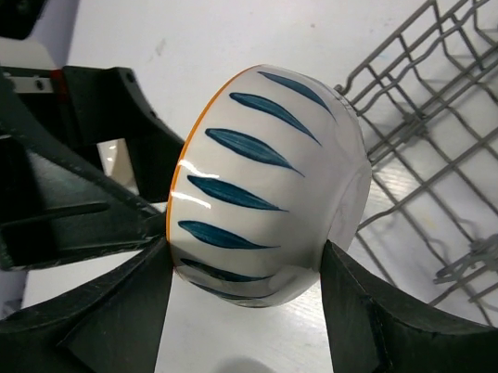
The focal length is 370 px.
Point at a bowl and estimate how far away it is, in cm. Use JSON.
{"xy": [271, 184], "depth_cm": 12.4}
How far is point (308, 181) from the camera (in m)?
0.128
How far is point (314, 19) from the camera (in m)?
0.402
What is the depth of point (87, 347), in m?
0.077
